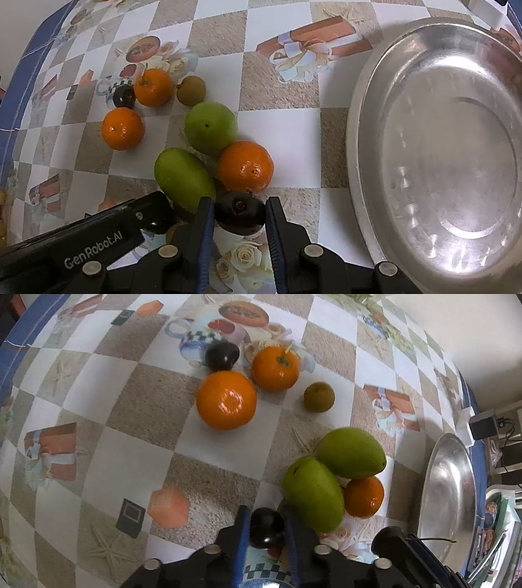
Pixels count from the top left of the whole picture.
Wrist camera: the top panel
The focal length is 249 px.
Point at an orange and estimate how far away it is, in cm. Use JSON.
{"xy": [245, 165], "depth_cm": 15.9}
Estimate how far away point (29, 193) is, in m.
0.277
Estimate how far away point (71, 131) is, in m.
0.278
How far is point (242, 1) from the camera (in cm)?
25.2
